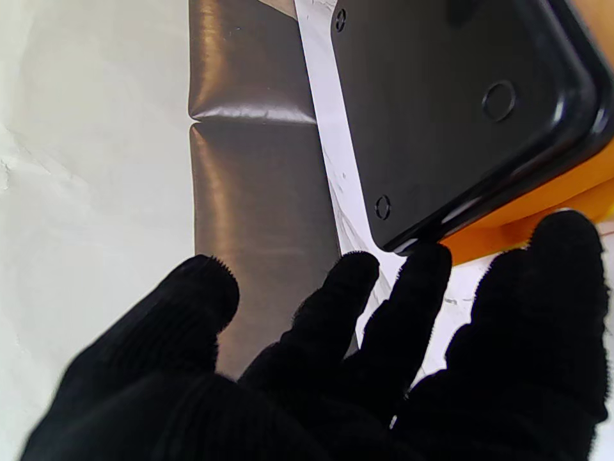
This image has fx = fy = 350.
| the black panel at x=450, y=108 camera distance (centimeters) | 12 |
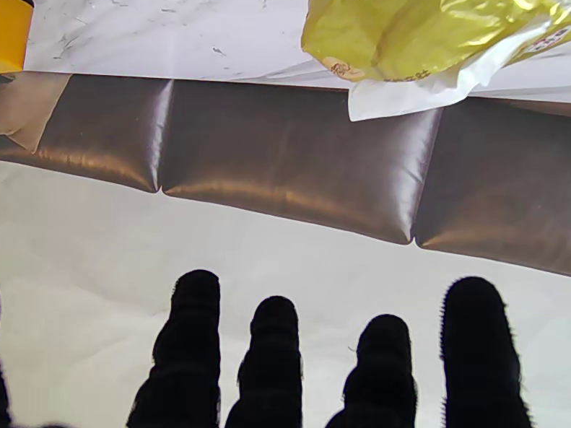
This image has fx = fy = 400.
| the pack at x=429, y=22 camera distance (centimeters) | 18 |
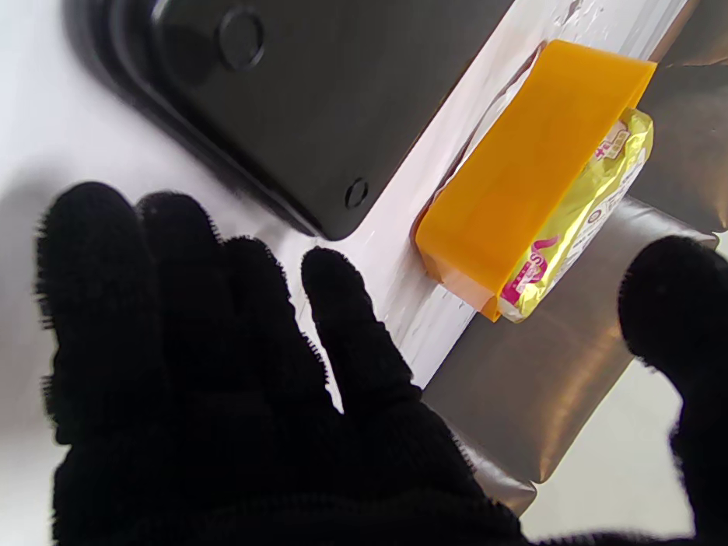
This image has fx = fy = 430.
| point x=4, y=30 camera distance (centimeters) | 7 |
